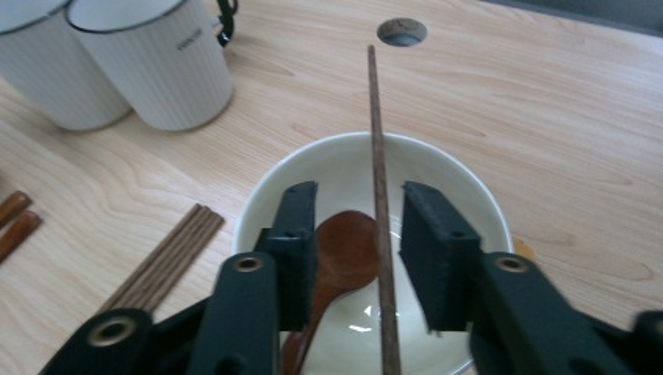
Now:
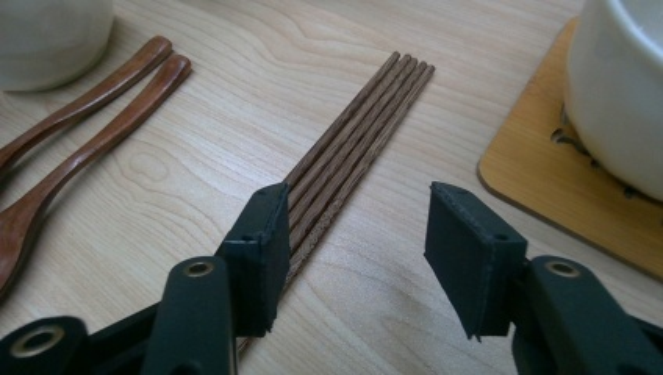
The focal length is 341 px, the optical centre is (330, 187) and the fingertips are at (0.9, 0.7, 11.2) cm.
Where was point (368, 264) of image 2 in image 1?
out of view
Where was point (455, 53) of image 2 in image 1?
[247, 200]
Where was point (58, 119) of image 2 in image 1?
out of view
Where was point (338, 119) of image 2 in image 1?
[136, 270]
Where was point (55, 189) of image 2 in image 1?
out of view
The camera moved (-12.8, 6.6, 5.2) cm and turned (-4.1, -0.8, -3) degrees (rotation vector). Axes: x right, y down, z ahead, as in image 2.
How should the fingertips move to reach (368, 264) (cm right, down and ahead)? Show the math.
In image 1: out of view, so can't triangulate
Estimated depth ~ 14.0 cm
Right of the camera = (x - centre x) * depth / focal length = (368 - 330) * 14.0 / 341 = 1.6 cm
Down from the camera = (y - centre y) * depth / focal length = (264 - 187) * 14.0 / 341 = 3.2 cm
From the fingertips = (right, down, depth) - fingertips = (1.6, 3.2, 14.0) - (0.9, 0.7, 11.2) = (0.7, 2.5, 2.8) cm
Is that point where the fingertips would close? no
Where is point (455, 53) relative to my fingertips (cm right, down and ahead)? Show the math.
In image 1: (247, 200)
Lens distortion: small
Without the rotation = (247, 200) rotated by (4.1, 0.8, 3) degrees = (252, 171)
Parallax in x = 252 - 455 = -203 px
Pixels from centre = 252 - 330 = -78 px
Depth = (focal length * move right - pixels from centre * move ahead) / parallax = (341 * (-12.8) - (-78) * 5.2) / (-203) = (-4364.8 - (-405.6)) / (-203) = -3959.2 / (-203) = 19.5 cm
Right of the camera = (x - centre x) * depth / focal length = (455 - 330) * 19.5 / 341 = 7.1 cm
Down from the camera = (y - centre y) * depth / focal length = (53 - 187) * 19.5 / 341 = -7.7 cm
From the fingertips = (right, down, depth) - fingertips = (7.1, -7.7, 19.5) - (0.9, 0.7, 11.2) = (6.2, -8.4, 8.3) cm
Is that point where the fingertips would close? no
